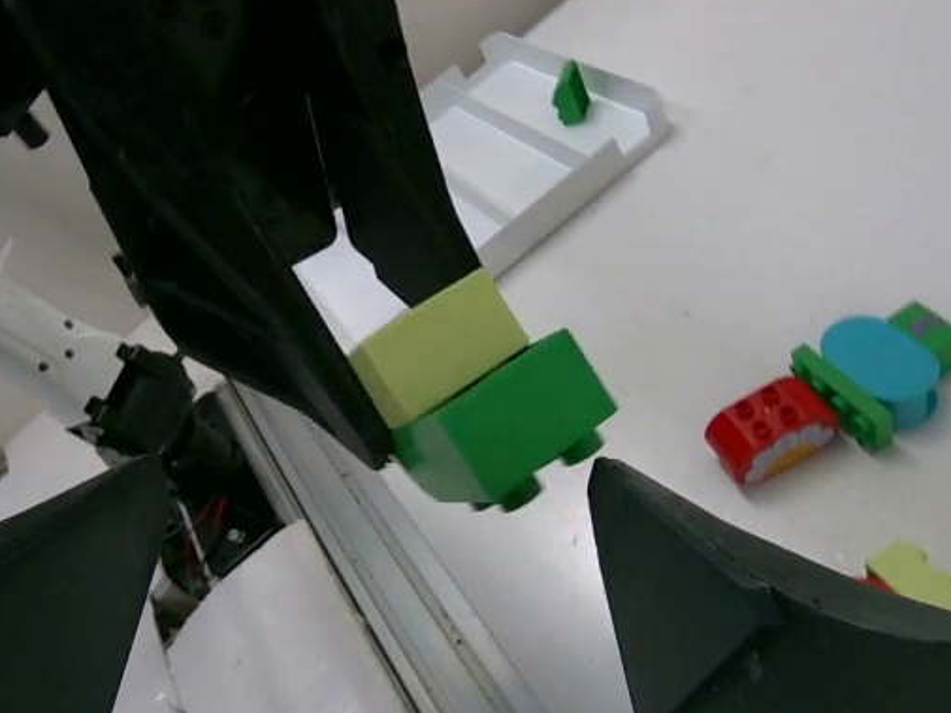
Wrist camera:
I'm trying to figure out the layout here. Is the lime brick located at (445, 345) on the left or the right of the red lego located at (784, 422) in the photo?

Left.

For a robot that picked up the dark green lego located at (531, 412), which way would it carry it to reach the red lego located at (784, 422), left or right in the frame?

Right.

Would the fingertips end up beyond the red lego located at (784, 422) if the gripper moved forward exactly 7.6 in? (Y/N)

Y.

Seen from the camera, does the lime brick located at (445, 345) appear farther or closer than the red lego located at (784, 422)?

Closer.

